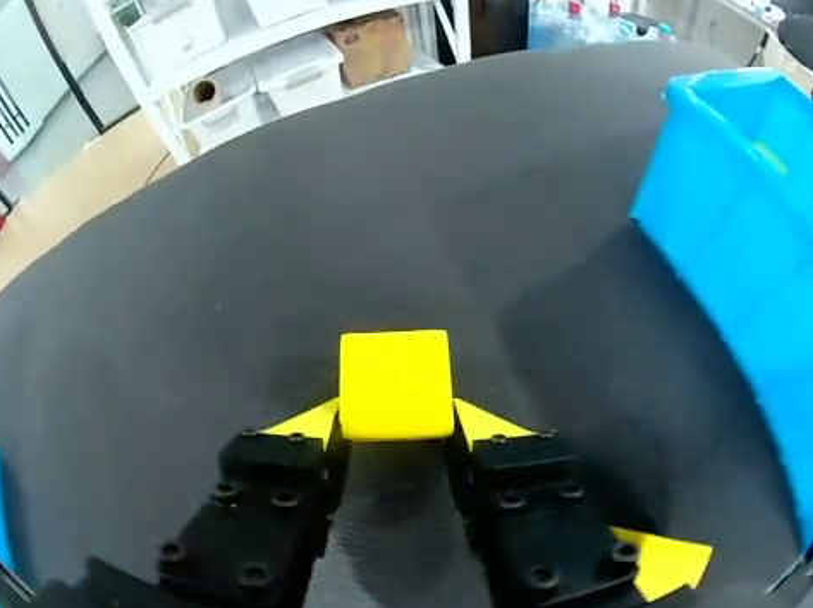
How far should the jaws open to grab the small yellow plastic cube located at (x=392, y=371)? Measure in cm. About 3cm across.
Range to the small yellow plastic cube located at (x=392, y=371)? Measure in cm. 9cm, roughly.
